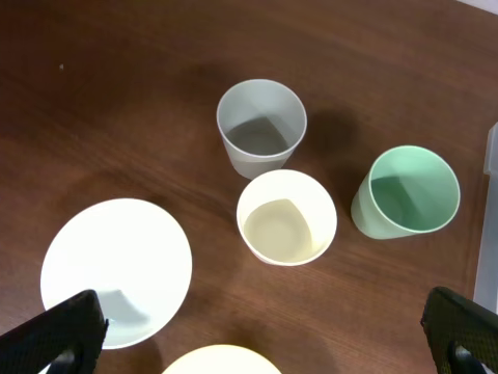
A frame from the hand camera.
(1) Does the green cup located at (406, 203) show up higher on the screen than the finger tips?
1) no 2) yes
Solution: 2) yes
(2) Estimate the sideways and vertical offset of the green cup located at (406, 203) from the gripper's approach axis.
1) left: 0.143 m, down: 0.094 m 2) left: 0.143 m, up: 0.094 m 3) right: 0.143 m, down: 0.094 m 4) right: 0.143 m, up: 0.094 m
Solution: 3) right: 0.143 m, down: 0.094 m
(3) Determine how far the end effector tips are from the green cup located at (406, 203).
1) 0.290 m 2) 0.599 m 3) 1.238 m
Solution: 1) 0.290 m
